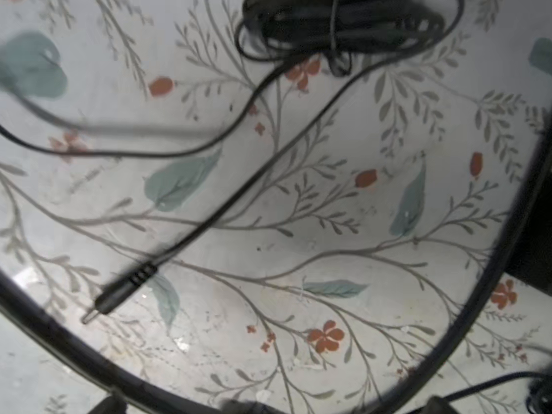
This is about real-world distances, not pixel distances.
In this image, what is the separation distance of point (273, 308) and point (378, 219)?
5.7 cm

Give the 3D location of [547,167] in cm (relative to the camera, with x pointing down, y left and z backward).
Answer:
(-1.5, -11.7, -14.5)

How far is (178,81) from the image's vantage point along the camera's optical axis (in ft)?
0.40

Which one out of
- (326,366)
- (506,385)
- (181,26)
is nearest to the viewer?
(181,26)

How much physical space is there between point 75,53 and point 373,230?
12.6 centimetres

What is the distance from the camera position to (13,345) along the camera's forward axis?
0.13m

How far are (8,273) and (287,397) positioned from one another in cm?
12.4

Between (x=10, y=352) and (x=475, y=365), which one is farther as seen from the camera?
(x=475, y=365)

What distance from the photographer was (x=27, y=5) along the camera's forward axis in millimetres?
109

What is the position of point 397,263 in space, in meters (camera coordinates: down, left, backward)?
(0.024, -0.054, -0.148)

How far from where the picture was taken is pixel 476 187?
148mm

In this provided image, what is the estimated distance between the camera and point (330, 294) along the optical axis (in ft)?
0.48

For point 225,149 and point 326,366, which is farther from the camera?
point 326,366

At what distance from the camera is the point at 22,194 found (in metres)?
0.12

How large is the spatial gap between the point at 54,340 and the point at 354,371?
5.02 inches

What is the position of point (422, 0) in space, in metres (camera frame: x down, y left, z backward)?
(-0.073, -0.055, -0.130)

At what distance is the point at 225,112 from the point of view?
0.410ft

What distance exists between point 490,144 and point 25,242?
0.19 metres

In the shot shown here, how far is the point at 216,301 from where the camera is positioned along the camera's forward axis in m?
0.14

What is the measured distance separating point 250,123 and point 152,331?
0.09 m

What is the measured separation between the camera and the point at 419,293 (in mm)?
153

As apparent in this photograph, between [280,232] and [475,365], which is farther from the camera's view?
[475,365]

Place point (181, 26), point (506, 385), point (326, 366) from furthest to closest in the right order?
point (506, 385) > point (326, 366) > point (181, 26)
